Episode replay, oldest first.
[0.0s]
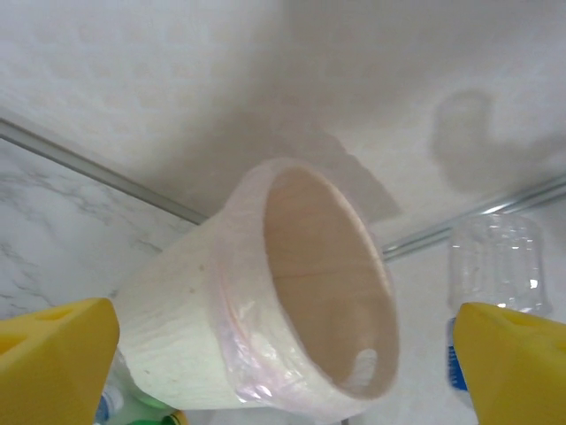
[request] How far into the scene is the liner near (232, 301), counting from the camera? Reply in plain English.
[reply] It's about 290 millimetres away.
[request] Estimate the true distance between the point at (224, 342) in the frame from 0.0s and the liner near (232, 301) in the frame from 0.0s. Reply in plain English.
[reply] roughly 39 millimetres
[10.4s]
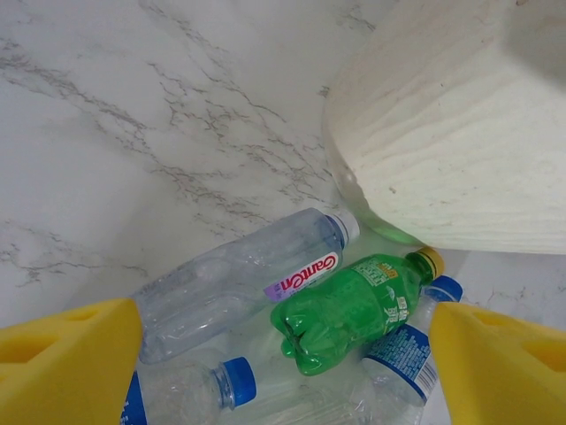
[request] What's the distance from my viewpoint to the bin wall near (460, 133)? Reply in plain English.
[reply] 185 millimetres or so.
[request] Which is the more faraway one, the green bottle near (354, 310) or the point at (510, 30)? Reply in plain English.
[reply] The more distant is the green bottle near (354, 310).
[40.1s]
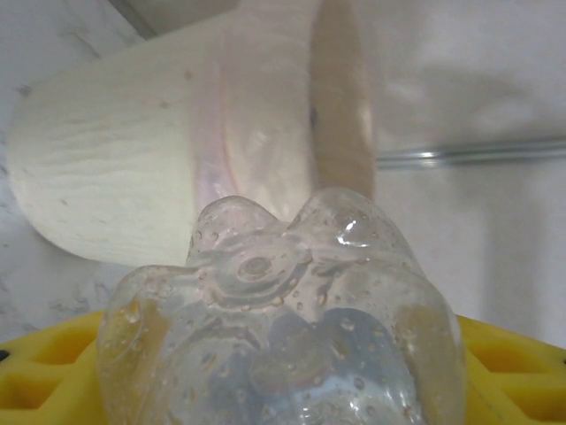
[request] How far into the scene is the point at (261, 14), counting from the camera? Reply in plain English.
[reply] I'd estimate 205 millimetres.
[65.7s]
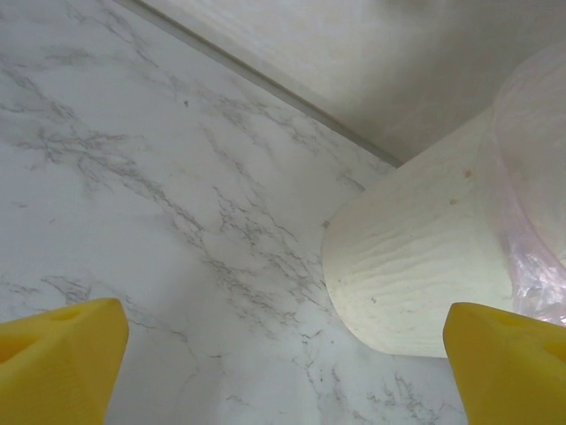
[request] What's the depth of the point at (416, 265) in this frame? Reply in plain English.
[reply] Roughly 311 millimetres.
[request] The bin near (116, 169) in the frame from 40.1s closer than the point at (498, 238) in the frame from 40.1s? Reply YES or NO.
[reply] YES
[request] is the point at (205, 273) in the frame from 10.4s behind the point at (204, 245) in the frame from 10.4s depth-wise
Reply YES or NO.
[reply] NO
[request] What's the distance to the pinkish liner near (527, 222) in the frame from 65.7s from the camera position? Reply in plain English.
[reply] Maybe 225 millimetres.
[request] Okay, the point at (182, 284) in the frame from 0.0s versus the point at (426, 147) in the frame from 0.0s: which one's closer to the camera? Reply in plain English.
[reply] The point at (182, 284) in the frame from 0.0s, I think.
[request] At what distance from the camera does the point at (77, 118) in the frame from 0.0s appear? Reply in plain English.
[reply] About 473 millimetres.
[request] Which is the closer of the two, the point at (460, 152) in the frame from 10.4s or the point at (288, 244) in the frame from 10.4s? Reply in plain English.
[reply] The point at (460, 152) in the frame from 10.4s, I think.
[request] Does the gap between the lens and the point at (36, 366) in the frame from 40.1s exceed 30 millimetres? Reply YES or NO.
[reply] YES
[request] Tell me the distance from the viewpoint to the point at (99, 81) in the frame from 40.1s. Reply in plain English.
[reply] Depth: 278 millimetres.
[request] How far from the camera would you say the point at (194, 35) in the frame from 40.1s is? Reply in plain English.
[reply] About 249 millimetres from the camera.
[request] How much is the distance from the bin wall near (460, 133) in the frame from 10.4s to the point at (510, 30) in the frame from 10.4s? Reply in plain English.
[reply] My estimate is 52 millimetres.
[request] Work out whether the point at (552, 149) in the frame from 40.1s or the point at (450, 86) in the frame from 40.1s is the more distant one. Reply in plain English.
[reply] The point at (552, 149) in the frame from 40.1s is the more distant one.
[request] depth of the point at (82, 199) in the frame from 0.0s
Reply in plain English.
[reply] 499 millimetres.
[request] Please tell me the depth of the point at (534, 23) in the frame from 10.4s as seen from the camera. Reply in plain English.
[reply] That's 138 millimetres.
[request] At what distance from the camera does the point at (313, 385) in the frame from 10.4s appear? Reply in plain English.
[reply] The camera is 294 millimetres from the point at (313, 385) in the frame from 10.4s.
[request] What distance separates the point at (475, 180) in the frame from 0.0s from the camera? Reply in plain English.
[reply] I'd estimate 664 millimetres.
